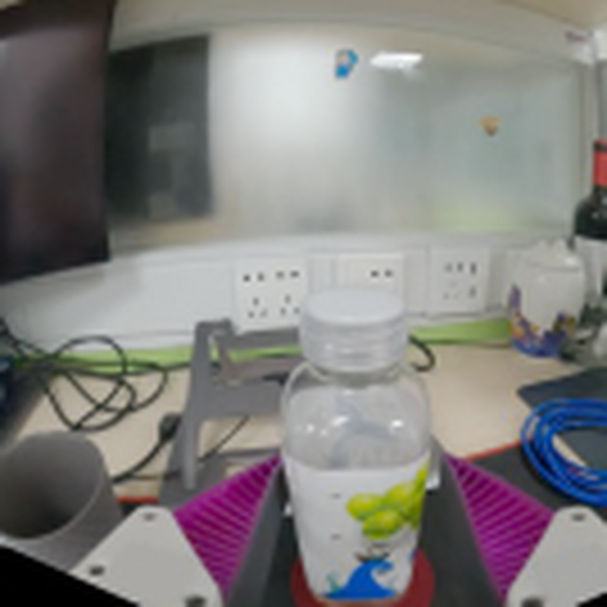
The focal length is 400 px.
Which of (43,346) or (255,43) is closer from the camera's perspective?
(255,43)

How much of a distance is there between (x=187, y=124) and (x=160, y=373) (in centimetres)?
29.0

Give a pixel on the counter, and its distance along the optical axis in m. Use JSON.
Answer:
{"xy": [124, 432], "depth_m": 0.359}

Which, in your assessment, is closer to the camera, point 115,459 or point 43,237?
point 115,459

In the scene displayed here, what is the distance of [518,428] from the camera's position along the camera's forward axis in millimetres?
321

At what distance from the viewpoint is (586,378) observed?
37.4 cm

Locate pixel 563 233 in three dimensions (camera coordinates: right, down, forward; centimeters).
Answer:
(37.1, -10.3, 47.4)

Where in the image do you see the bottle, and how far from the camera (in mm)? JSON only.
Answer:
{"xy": [360, 455], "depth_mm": 112}

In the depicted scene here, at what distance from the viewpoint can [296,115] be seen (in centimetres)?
40.8

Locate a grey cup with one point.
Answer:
[43, 486]

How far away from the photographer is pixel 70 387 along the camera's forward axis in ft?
1.415

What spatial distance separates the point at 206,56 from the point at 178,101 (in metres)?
0.060

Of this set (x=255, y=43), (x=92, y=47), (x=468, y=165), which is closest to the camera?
(x=92, y=47)

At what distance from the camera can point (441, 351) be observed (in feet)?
1.576

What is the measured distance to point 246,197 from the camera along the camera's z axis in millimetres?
434

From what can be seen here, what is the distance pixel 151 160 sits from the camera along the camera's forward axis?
40.6 cm

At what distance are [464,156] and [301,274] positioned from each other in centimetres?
24.8

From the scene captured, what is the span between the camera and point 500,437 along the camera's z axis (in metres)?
0.314

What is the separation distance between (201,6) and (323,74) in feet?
0.571

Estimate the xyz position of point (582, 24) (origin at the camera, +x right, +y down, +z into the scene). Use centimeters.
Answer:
(38.0, -41.0, 34.6)
